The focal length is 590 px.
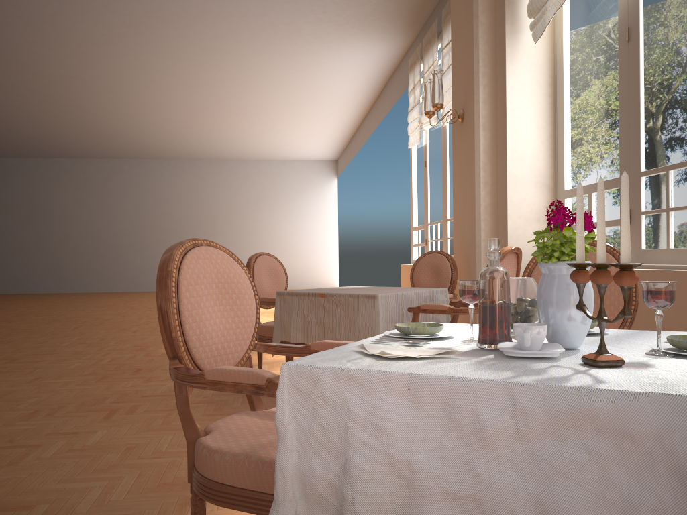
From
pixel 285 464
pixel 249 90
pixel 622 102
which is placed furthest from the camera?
pixel 249 90

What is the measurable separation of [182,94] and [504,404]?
36.9 feet

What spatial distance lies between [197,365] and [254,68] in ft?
29.0

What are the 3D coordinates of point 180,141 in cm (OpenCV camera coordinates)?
(-422, -319, 1543)

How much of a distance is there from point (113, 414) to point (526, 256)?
9.23 feet

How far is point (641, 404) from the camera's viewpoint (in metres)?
0.81

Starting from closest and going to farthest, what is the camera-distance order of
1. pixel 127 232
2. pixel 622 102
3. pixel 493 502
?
pixel 493 502 < pixel 622 102 < pixel 127 232

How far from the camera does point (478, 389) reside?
913 millimetres

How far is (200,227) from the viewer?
18.1 metres

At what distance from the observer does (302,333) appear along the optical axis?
11.7 feet

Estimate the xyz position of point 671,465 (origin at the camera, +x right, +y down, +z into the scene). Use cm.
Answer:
(44, 27, 79)

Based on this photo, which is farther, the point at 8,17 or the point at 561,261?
the point at 8,17

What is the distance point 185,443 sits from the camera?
283cm

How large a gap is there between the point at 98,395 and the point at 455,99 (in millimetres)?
3382

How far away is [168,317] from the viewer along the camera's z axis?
1.49 m

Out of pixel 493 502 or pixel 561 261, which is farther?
pixel 561 261

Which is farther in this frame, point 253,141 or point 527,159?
point 253,141

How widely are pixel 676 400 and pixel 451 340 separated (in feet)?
1.95

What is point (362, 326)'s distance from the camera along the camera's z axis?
3273 millimetres

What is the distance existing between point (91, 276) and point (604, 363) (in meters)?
18.5

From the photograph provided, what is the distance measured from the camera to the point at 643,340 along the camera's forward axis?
4.31 ft

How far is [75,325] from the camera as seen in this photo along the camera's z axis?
8334mm

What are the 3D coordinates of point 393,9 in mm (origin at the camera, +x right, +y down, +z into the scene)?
(626, -3196, 7452)
